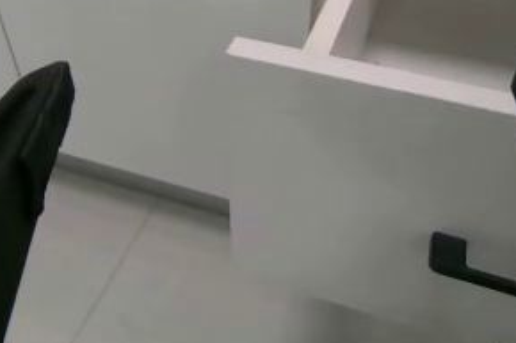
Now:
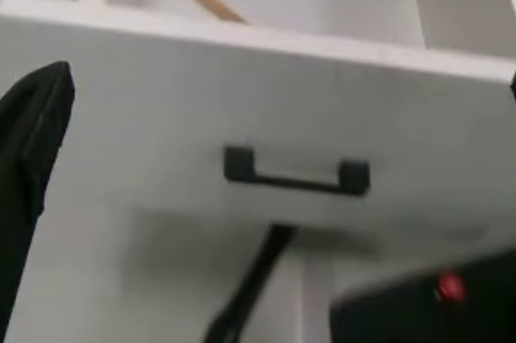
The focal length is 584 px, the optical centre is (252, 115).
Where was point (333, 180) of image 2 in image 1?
out of view
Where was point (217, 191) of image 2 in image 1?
[419, 286]
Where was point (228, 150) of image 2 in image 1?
[436, 236]
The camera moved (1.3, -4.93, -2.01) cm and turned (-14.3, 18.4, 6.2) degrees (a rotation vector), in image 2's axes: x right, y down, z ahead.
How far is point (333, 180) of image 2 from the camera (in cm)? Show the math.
Match in image 1: out of view, so can't triangulate
Estimated depth: about 42.3 cm
